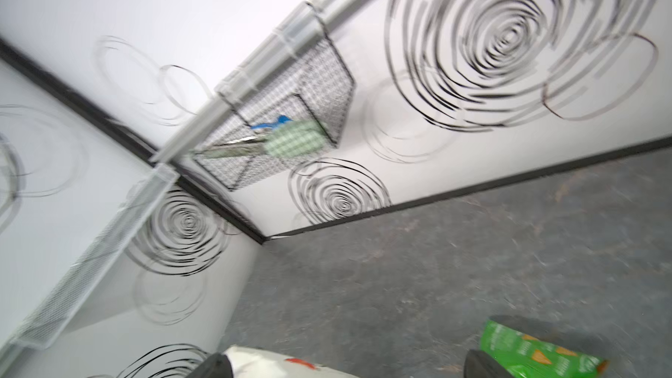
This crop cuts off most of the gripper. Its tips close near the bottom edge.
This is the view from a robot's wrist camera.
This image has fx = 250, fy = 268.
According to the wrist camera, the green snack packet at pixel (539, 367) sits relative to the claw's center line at 7 in down.
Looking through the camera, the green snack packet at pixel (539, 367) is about 11 in away.
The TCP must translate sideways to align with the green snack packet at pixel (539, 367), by 8 in to the right.
